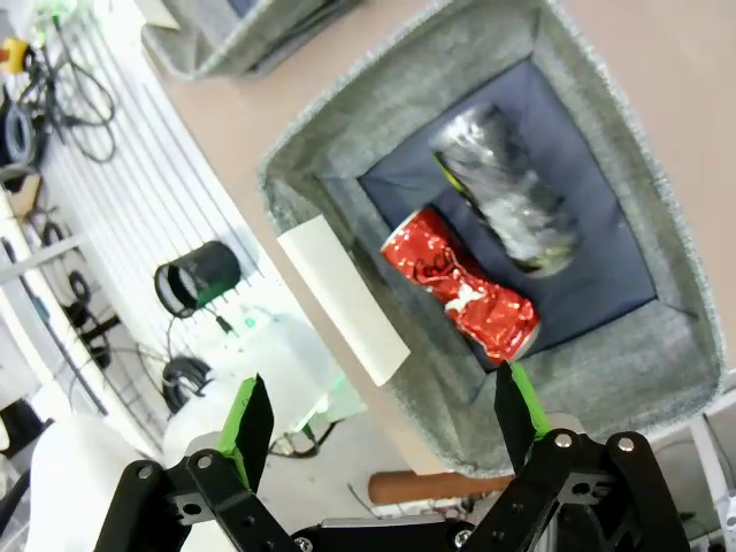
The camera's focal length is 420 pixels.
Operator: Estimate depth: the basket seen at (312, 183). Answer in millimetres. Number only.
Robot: 306
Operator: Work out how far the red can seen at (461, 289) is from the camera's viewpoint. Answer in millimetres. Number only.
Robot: 299
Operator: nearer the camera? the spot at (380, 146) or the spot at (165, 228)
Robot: spot at (380, 146)
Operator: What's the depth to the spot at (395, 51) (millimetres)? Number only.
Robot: 209
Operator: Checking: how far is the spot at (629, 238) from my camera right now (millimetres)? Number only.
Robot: 265
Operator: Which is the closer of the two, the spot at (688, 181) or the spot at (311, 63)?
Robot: spot at (688, 181)
